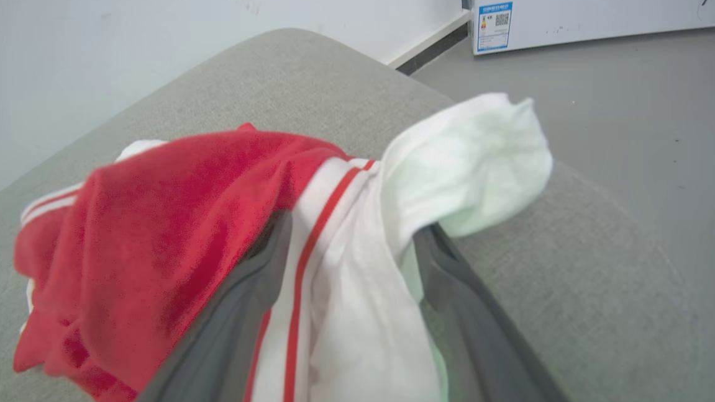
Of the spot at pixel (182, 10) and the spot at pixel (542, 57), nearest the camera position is the spot at pixel (182, 10).
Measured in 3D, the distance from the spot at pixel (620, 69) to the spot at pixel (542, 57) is 16.5 cm.
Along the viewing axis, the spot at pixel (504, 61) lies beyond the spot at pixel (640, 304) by 64.5 cm.
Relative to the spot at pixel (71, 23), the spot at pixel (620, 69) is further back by 21.2 cm.
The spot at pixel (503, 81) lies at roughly 72.8 cm from the camera.
